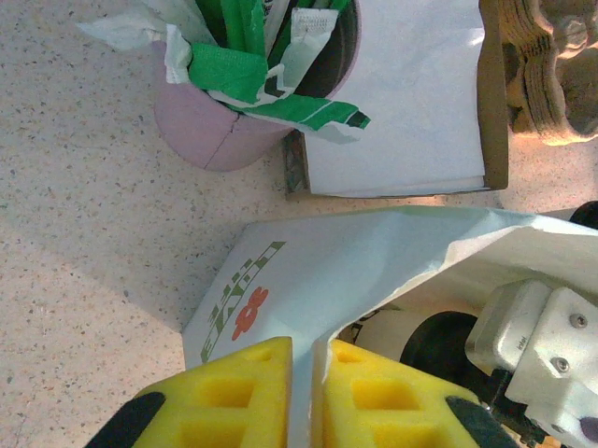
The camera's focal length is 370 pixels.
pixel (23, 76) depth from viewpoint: 266mm
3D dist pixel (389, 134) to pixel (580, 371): 248mm
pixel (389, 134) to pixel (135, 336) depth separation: 51mm
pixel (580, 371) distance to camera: 135mm
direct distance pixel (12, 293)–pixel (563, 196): 589mm
